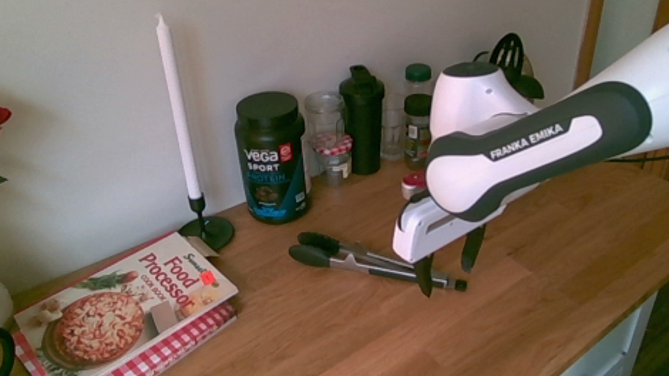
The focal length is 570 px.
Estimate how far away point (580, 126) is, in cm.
49.2
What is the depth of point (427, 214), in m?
0.737
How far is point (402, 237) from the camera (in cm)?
74.8
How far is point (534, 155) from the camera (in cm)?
52.8
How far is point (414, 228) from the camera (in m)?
0.733
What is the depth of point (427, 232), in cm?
75.4
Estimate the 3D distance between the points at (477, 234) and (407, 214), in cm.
16.4
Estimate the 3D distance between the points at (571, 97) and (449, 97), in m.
0.195
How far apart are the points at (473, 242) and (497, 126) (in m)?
0.280
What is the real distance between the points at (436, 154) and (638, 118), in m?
0.212
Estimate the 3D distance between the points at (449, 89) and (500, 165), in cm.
15.6
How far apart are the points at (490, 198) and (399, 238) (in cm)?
20.7
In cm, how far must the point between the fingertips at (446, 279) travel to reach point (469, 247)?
6.1
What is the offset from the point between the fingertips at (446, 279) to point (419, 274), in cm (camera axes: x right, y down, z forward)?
-4.5, -1.8, -4.3
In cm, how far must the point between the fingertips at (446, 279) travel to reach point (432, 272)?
6.5
